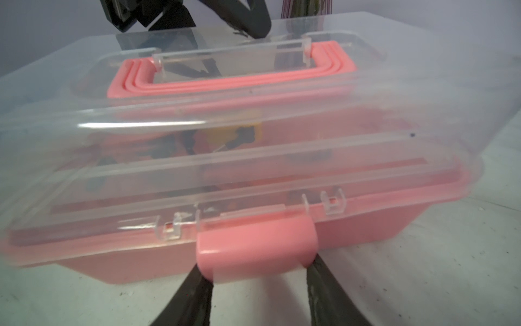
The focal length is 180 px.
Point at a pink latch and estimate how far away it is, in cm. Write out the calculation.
Position in the image: (257, 247)
Opposite edges: (196, 262), (317, 235)
Apparent span = sqrt((317 - 196)**2 + (262 - 235)**2) = 124 px
Actual span ~ 5.0 cm
Depth = focal length * actual span / apparent span = 180 * 5.0 / 124 = 7.3 cm
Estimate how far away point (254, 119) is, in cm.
7.8
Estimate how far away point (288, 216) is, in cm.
8.1
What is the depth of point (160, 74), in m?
0.103
